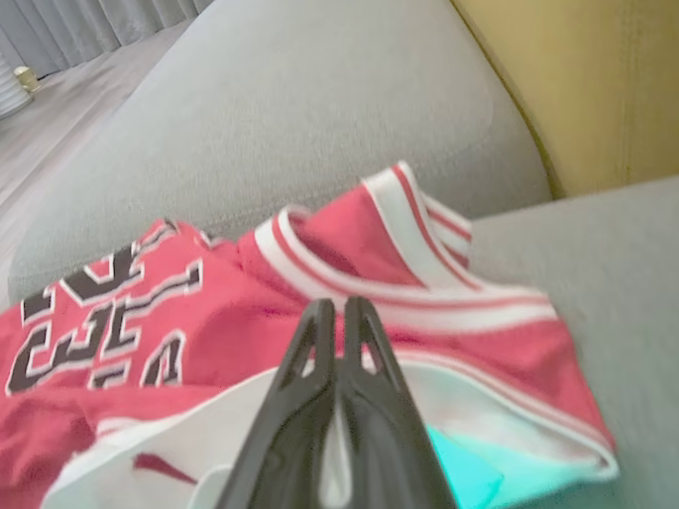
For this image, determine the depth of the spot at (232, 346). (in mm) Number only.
182
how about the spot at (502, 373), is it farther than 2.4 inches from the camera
Yes
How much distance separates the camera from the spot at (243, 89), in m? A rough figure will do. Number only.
0.57
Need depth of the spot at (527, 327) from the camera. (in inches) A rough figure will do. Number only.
7
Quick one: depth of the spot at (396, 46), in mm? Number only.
554
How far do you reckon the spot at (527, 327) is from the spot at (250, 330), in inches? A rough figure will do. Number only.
4
